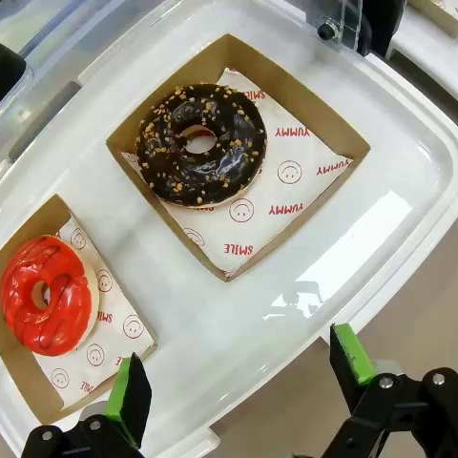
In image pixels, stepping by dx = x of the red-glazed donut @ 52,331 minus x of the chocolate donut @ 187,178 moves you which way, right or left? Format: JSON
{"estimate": "left"}

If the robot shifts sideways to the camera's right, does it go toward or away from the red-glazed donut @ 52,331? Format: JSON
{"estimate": "away from"}

